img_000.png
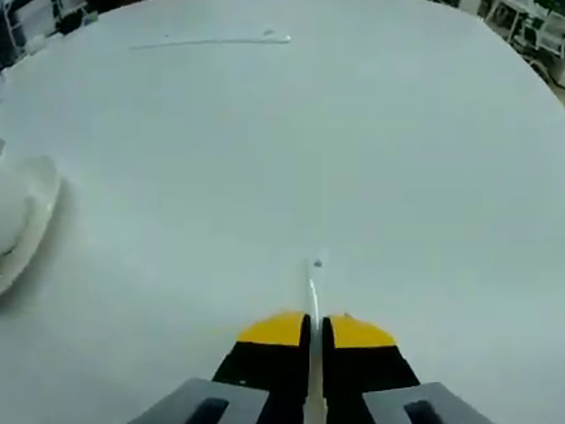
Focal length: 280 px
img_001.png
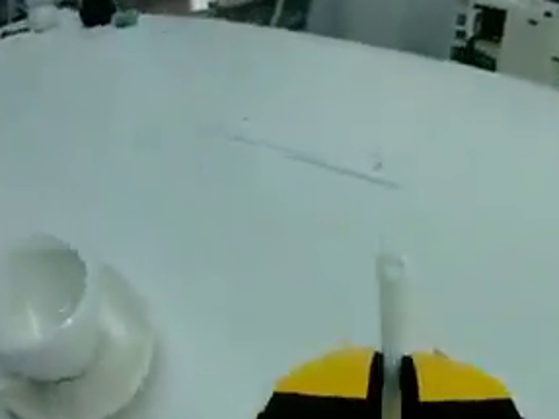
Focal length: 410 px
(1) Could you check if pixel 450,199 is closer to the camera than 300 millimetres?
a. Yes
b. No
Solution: b. No
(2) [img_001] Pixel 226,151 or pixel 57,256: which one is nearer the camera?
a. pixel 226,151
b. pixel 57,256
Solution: b. pixel 57,256
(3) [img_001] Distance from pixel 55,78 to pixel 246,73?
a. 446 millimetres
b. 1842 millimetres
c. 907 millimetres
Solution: a. 446 millimetres
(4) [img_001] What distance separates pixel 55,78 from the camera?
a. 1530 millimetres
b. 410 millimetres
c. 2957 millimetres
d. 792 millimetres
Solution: d. 792 millimetres
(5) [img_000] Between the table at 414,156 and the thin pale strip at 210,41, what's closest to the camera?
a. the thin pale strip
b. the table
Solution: b. the table
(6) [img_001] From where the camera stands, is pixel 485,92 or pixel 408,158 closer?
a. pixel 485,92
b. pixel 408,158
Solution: b. pixel 408,158
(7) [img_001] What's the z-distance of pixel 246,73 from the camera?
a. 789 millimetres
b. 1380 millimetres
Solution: a. 789 millimetres
